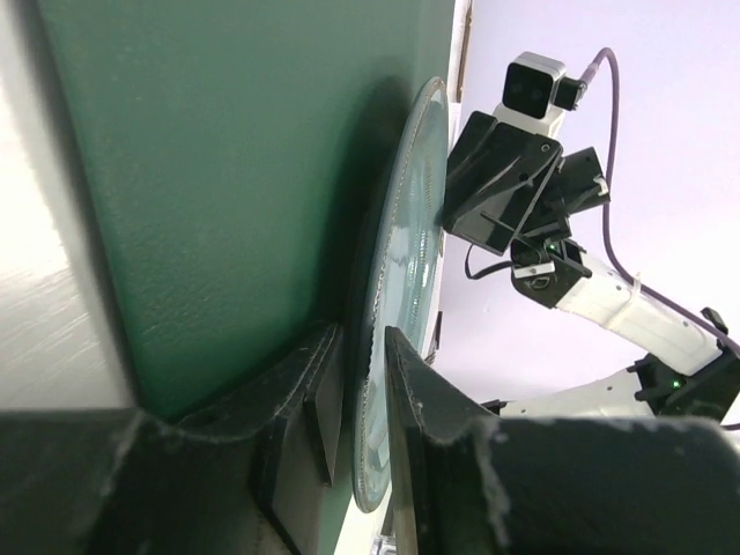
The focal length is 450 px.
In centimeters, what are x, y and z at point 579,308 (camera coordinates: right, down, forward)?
(22.3, 3.0, 47.8)

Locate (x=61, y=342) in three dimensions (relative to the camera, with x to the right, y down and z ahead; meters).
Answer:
(-0.043, 0.009, 0.061)

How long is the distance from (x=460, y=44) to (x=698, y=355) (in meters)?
0.453

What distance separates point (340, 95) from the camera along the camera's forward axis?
0.492 feet

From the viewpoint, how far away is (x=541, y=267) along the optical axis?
0.454 meters

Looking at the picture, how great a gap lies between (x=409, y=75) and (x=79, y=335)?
23.2 centimetres

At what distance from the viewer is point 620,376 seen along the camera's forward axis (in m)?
0.578

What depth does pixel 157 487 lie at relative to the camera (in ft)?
0.125

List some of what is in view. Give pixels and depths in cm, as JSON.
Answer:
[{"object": "placemat", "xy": [232, 174], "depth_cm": 9.4}]

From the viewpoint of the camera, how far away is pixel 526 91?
376 mm

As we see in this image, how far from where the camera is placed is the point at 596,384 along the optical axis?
601 millimetres

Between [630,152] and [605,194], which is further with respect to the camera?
[630,152]

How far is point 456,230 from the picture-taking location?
1.108 feet

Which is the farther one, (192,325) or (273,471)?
(192,325)

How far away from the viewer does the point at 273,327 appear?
12.8 cm

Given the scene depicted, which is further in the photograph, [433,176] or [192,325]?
[433,176]

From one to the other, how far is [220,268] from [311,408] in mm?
35

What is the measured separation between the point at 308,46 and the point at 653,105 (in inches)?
31.04
